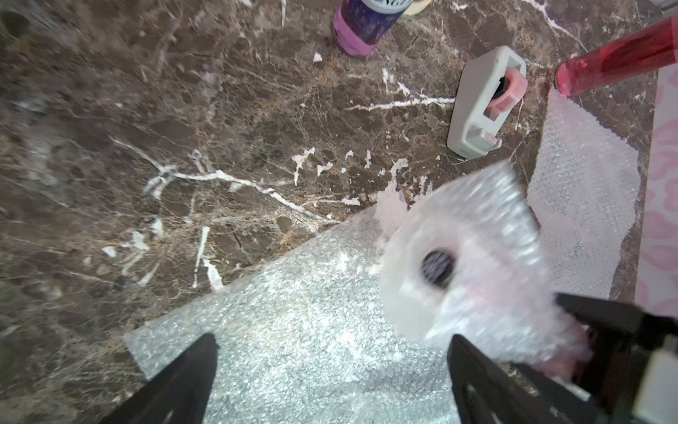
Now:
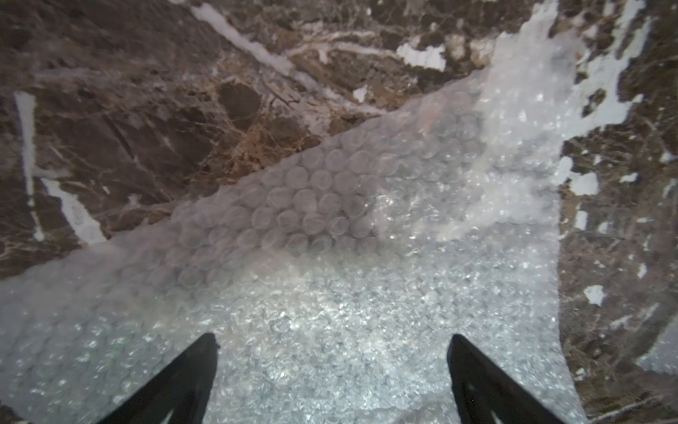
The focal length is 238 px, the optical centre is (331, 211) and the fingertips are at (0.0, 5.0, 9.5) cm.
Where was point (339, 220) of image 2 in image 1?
[325, 267]
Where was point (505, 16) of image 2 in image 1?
[378, 185]
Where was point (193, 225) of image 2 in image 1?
[261, 274]
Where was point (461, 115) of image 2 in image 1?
[369, 221]
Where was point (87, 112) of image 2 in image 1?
[227, 231]
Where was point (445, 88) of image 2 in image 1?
[361, 211]
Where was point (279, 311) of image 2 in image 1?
[297, 317]
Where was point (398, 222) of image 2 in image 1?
[350, 265]
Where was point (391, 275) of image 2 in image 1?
[350, 292]
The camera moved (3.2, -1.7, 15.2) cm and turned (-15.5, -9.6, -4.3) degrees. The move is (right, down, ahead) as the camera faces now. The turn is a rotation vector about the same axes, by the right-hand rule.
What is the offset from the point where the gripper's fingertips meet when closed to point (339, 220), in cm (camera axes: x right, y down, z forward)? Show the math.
Match in image 1: (325, 267)
Lens distortion: small
Corrected for the turn = (325, 267) rotated by (15.5, 9.6, 4.3) degrees = (363, 203)
Disparity in x = 363 - 339 = 24 px
Pixels from centre = 363 - 331 = 32 px
Depth = (focal length * move right - pixels from centre * move ahead) / disparity = (238 * 3.2 - 32 * 15.2) / 24 = (761.6 - 486.4) / 24 = 275.2 / 24 = 11.5 cm
Right of the camera = (x - centre x) * depth / focal length = (339 - 331) * 11.5 / 238 = 0.4 cm
Down from the camera = (y - centre y) * depth / focal length = (220 - 211) * 11.5 / 238 = 0.4 cm
From the fingertips = (right, down, depth) - fingertips = (0.4, 0.4, 11.5) - (0.0, 5.0, 9.5) = (0.4, -4.6, 2.0) cm
Between the fingers? no
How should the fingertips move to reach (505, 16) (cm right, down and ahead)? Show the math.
Match in image 1: (378, 185)
Lens distortion: small
Corrected for the turn = (378, 185) rotated by (15.5, 9.6, 4.3) degrees = (431, 119)
Disparity in y = 119 - 16 = 103 px
Pixels from centre = 119 - 211 = -92 px
Depth = (focal length * move down - pixels from centre * move ahead) / disparity = (238 * (-1.7) - (-92) * 15.2) / 103 = (-404.6 - (-1398.4)) / 103 = 993.8 / 103 = 9.6 cm
Right of the camera ≈ 7.1 cm
Down from the camera ≈ -7.5 cm
From the fingertips = (right, down, depth) - fingertips = (7.1, -7.5, 9.6) - (0.0, 5.0, 9.5) = (7.1, -12.5, 0.1) cm
Between the fingers? no
